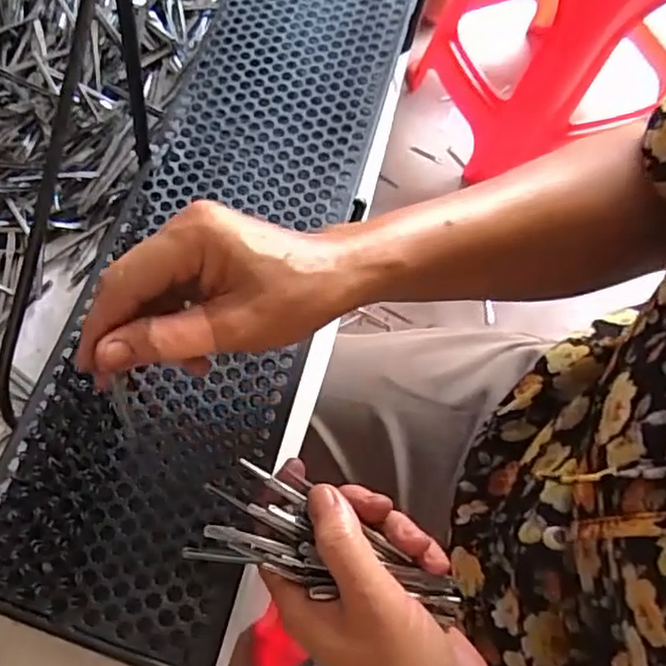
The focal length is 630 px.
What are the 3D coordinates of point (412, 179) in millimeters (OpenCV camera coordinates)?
(142, -311, 1394)

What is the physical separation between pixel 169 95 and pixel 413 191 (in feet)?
3.023

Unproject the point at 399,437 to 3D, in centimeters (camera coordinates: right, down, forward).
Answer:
(4.1, 7.7, 47.6)

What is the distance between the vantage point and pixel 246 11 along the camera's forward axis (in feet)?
1.649

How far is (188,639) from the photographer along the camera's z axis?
11.44 inches

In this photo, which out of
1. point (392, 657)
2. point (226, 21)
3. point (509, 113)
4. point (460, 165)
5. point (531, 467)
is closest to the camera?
point (392, 657)

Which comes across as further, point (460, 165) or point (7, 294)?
point (460, 165)

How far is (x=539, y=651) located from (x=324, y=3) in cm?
46.5

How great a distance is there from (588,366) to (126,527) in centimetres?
29.0

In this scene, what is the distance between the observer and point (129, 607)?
0.956 ft

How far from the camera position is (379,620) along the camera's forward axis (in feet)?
0.860

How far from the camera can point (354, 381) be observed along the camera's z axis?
1.565ft

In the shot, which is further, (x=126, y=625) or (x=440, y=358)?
(x=440, y=358)

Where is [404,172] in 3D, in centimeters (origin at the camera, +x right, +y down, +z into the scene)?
(12.7, -32.6, 138.9)

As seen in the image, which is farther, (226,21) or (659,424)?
(226,21)

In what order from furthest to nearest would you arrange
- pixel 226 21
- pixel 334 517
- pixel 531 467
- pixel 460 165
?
pixel 460 165 > pixel 226 21 > pixel 531 467 > pixel 334 517

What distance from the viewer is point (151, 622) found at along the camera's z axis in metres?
0.290

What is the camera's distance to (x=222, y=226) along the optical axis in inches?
10.39

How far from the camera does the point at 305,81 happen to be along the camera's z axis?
0.473m

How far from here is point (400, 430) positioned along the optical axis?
0.476m

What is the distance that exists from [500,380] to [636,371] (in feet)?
0.609

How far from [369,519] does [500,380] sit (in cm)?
21.4

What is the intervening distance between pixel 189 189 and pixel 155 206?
2.8 centimetres
